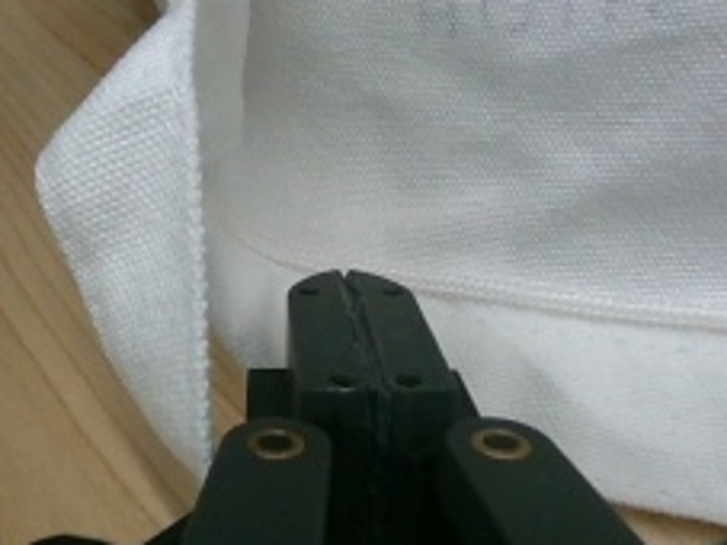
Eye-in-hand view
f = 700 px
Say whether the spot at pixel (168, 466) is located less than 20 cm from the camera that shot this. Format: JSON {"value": true}
